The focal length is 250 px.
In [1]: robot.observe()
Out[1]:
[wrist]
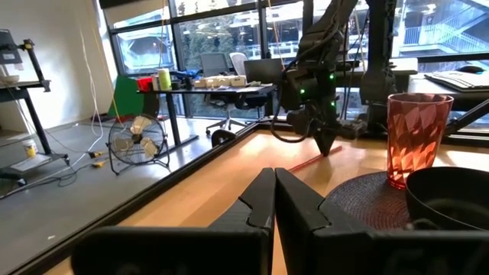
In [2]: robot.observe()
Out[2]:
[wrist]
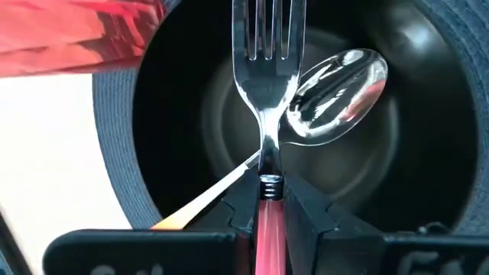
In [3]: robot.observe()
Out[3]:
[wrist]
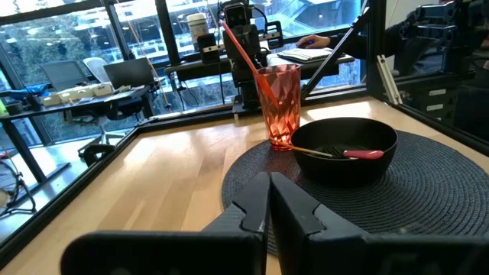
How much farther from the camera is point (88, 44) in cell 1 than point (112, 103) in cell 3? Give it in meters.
2.67 m
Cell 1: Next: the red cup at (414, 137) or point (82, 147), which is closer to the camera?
the red cup at (414, 137)
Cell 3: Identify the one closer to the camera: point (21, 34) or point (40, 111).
point (40, 111)
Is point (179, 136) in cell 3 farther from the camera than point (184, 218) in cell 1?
yes
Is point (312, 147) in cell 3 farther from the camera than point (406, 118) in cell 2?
yes
